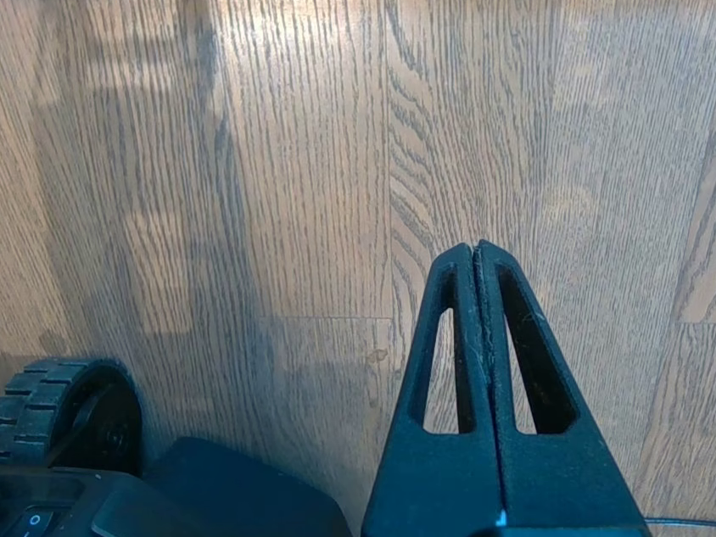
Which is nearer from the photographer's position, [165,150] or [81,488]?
[81,488]

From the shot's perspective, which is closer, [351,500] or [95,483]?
[95,483]

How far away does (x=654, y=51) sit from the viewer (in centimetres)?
37.8

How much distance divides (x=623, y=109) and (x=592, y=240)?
0.348ft

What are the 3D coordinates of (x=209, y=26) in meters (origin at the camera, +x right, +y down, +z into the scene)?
(-0.107, -0.178, 0.426)

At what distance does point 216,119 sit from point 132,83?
0.067 metres

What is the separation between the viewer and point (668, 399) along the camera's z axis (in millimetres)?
478

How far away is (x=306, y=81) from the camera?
430 millimetres

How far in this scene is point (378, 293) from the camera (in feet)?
1.599

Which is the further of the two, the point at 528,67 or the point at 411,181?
the point at 411,181

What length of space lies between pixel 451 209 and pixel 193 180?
0.215 m

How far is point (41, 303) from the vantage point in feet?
1.791

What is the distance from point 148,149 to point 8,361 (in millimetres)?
273

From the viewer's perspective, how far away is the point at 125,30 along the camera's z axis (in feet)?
1.435

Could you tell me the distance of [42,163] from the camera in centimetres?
49.0

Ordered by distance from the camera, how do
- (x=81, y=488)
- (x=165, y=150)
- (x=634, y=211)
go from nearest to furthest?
1. (x=81, y=488)
2. (x=634, y=211)
3. (x=165, y=150)

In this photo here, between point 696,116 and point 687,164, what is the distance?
0.119 feet

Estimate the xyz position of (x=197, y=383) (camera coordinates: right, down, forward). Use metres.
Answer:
(-0.155, 0.113, 0.556)

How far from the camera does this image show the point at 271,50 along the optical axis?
42.6 centimetres

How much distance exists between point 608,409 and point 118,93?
0.503 metres

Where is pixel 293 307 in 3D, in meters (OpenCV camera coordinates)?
(-0.056, 0.036, 0.507)

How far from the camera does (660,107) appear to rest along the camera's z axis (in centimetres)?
39.1

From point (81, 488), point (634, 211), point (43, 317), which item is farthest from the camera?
point (43, 317)
